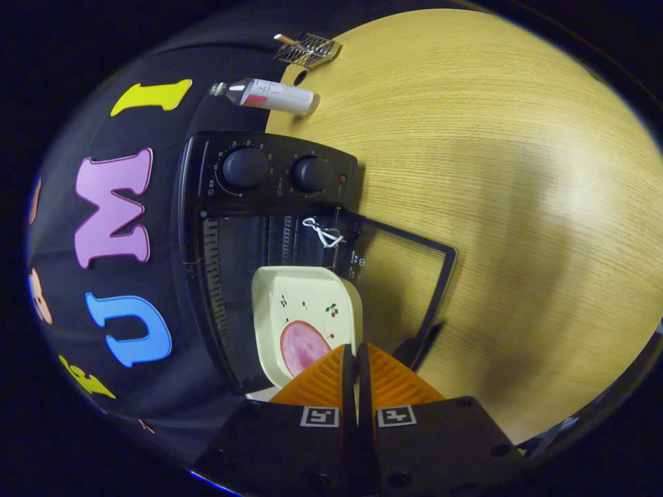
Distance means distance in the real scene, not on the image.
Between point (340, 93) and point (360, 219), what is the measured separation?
25.3 centimetres

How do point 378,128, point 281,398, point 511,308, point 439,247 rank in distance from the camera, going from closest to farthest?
point 281,398 < point 511,308 < point 439,247 < point 378,128

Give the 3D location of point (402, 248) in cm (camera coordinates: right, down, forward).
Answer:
(7.6, 0.0, 23.2)

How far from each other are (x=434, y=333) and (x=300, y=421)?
19.8 centimetres

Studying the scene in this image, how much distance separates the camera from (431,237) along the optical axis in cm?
20.5

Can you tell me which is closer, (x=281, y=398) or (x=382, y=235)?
(x=281, y=398)

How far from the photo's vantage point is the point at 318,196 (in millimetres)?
218

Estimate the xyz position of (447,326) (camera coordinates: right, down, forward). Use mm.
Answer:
(117, 91, 195)

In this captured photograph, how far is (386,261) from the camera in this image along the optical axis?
0.827 ft

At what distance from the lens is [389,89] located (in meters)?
0.21

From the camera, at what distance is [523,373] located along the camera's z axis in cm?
12.0

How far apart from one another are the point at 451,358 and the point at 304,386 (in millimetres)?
181

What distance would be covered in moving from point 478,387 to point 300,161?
0.32 m

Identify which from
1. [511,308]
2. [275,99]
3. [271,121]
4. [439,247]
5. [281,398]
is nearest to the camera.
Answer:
[281,398]

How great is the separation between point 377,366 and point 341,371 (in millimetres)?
21

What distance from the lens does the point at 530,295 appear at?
0.423ft

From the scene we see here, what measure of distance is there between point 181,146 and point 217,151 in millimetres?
535

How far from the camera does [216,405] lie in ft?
1.96

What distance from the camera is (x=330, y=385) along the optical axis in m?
0.09

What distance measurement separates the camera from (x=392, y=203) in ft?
0.78

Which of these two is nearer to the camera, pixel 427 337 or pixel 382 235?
pixel 427 337

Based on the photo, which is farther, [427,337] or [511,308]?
[427,337]

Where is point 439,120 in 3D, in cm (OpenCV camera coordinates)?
(10.4, -15.1, 17.4)
